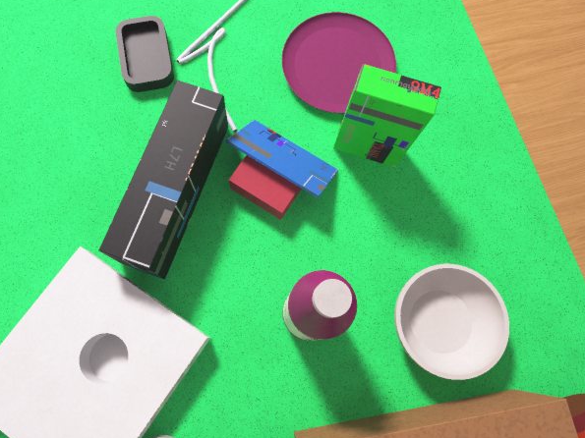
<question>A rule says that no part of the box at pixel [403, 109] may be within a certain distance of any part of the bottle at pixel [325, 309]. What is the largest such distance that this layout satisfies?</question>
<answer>18.2 centimeters</answer>
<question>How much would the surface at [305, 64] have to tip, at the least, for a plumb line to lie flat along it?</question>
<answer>90 deg</answer>
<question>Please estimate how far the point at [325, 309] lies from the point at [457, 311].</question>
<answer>26.1 centimeters</answer>
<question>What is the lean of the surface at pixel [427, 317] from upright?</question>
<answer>90 deg</answer>
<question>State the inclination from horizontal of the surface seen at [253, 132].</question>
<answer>38 deg</answer>
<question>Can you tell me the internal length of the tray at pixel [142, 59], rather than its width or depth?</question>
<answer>8.4 centimeters</answer>
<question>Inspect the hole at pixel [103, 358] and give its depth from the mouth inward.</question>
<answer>3.1 centimeters</answer>
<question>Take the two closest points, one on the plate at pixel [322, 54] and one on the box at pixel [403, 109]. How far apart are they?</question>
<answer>1.3 centimeters</answer>
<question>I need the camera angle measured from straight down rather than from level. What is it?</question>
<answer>15 deg</answer>
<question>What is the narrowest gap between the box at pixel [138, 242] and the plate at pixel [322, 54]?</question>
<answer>9.7 centimeters</answer>
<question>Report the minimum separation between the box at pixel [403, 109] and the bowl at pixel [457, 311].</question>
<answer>13.7 centimeters</answer>
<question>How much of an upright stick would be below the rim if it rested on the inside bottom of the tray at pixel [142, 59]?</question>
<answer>1.3 centimeters</answer>
